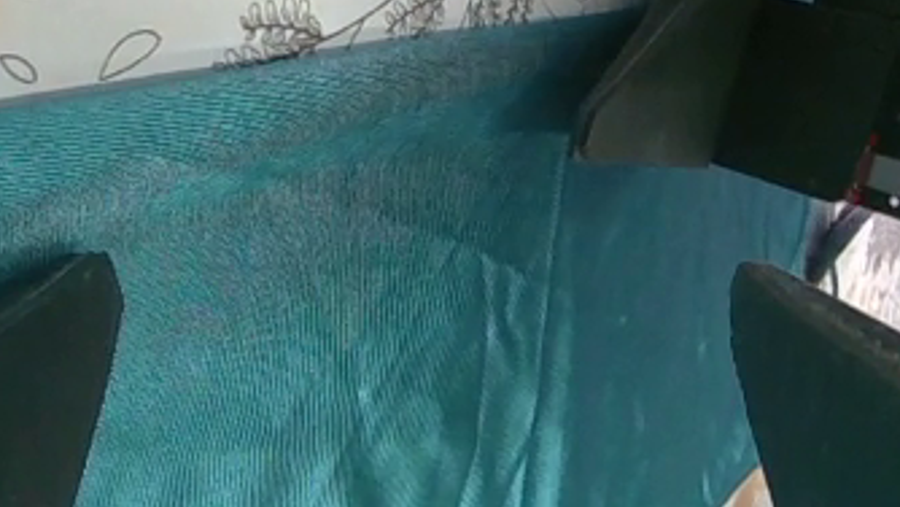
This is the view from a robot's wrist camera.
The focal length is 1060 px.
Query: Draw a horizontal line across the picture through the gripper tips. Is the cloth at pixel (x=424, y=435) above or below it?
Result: Below.
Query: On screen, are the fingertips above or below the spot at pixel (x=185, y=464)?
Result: Above.
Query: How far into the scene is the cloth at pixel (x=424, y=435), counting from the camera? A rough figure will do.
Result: Approximately 24 cm.
